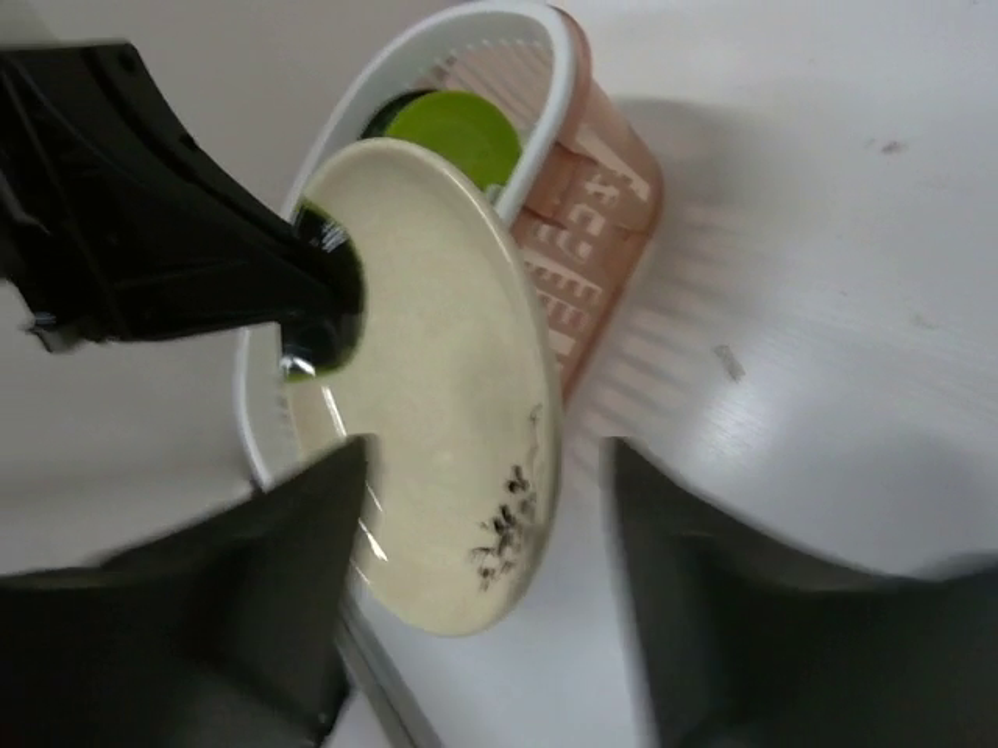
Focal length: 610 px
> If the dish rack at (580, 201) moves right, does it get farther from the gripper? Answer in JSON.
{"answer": true}
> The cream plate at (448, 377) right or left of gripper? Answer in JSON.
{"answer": "left"}
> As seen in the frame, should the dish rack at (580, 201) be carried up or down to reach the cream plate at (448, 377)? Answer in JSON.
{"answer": "down"}
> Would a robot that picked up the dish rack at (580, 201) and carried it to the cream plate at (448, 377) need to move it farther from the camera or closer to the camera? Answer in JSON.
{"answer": "closer"}
